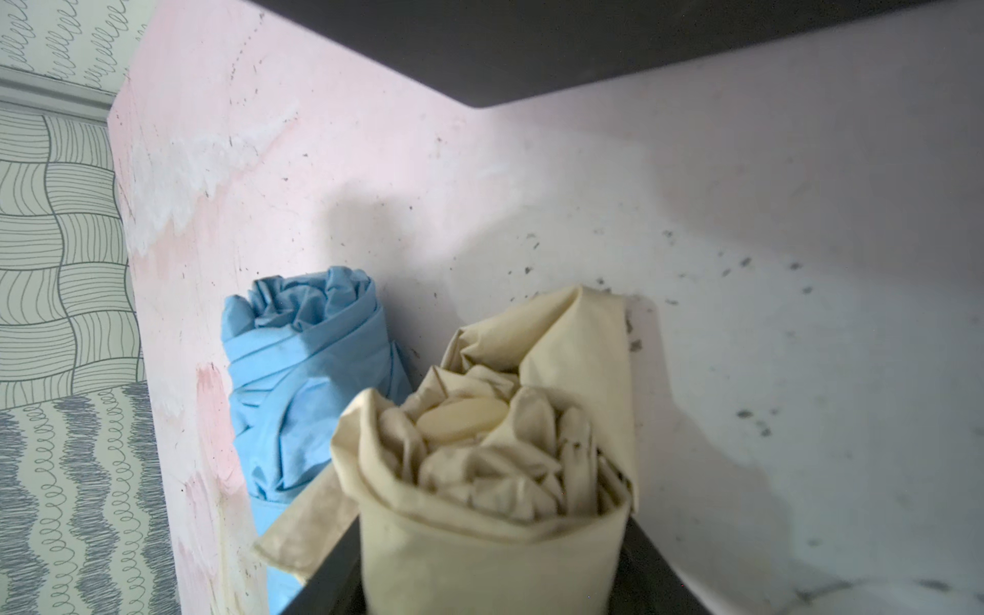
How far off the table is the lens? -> 0.092 m
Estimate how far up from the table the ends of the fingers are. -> 0.020 m
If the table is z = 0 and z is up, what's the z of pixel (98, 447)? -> 0.044 m
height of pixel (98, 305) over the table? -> 0.026 m
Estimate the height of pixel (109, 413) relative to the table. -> 0.030 m
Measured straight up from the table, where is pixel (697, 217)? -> 0.000 m
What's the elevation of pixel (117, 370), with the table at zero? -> 0.018 m
